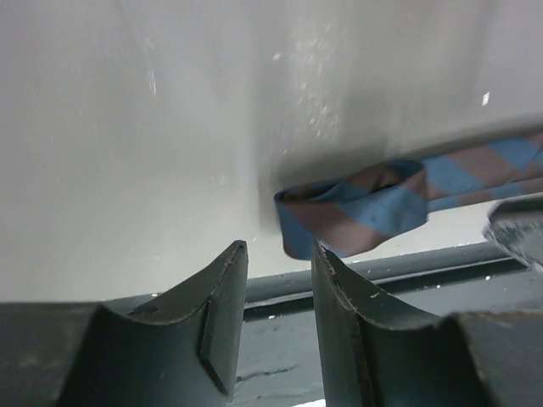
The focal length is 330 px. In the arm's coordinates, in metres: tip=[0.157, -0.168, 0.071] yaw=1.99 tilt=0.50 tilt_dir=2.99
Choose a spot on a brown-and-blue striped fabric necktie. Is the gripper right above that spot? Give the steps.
Brown-and-blue striped fabric necktie: pixel (353, 212)
Where the gripper would land: (251, 193)
Gap right in the image ≈ 0.047 m
Gap up in the image ≈ 0.001 m
Image right, in the arm's axes = (cos(yaw), sin(yaw)) = (cos(1.99), sin(1.99)) = (-0.407, 0.913)
Image up, in the arm's axes = (-sin(yaw), cos(yaw)) = (-0.913, -0.407)
Move = gap right × image right + gap up × image up = 0.047 × (-0.407, 0.913) + 0.001 × (-0.913, -0.407) = (-0.020, 0.043) m
Target = tip + move = (0.157, -0.168) + (-0.020, 0.043) = (0.137, -0.125) m
Distance to move = √((-0.020)² + 0.043²) = 0.047 m
Lined up (within 0.02 m)? 0.047 ≥ 0.02, so no
